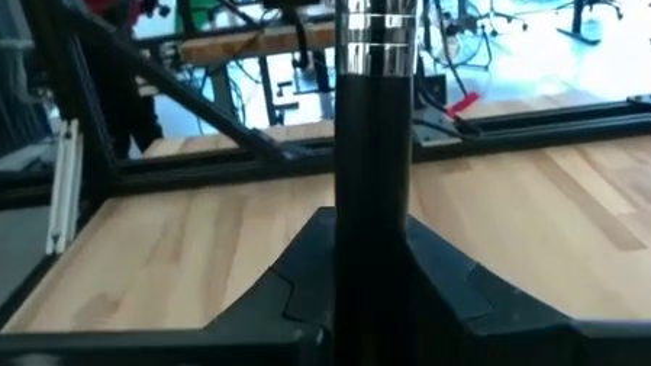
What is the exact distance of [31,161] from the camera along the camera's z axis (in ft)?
9.376

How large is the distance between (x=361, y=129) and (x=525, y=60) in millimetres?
3764

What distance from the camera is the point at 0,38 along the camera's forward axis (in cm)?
257.2

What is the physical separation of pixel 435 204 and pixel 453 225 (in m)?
0.042

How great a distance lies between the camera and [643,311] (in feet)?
1.082

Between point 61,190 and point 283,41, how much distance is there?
1097mm

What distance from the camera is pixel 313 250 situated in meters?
0.082

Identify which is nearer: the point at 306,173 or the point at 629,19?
the point at 306,173

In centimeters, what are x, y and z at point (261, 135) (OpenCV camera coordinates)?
(-7.7, -5.7, 56.3)

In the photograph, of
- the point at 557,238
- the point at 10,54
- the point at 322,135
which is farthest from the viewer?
the point at 10,54

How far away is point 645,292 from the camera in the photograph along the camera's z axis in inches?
13.59

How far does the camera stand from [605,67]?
3062 millimetres

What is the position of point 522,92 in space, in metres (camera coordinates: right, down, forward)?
(1.210, -0.558, 2.867)

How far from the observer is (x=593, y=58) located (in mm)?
3248

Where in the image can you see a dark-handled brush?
[371,111]

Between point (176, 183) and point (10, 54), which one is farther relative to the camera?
point (10, 54)

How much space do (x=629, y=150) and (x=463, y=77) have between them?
2868 millimetres

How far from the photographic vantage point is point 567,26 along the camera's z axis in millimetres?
4017
